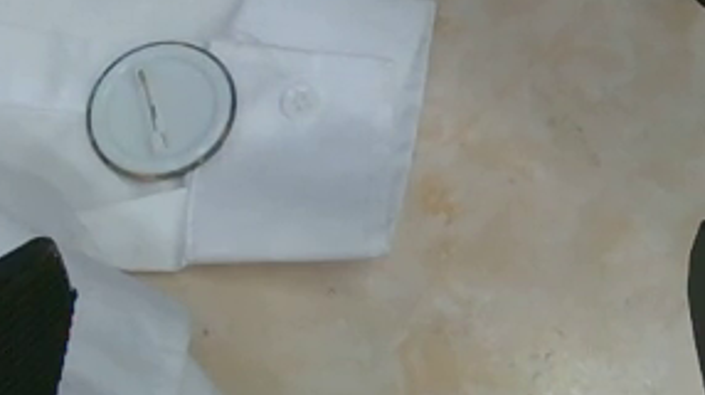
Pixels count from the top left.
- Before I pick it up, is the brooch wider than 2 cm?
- yes
